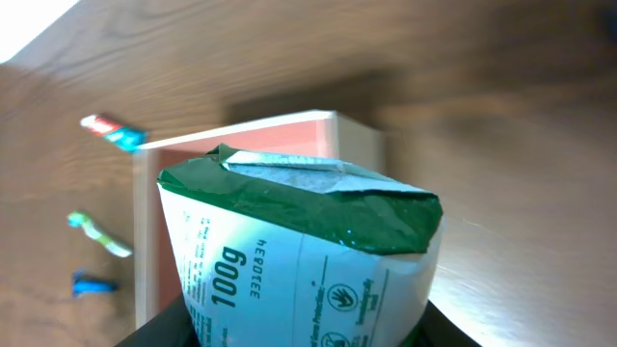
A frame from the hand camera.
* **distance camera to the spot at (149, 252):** 10.4 inches
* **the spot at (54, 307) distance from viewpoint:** 22.4 inches
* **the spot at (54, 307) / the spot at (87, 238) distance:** 7.2 inches
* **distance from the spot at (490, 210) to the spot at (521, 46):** 4.4 inches
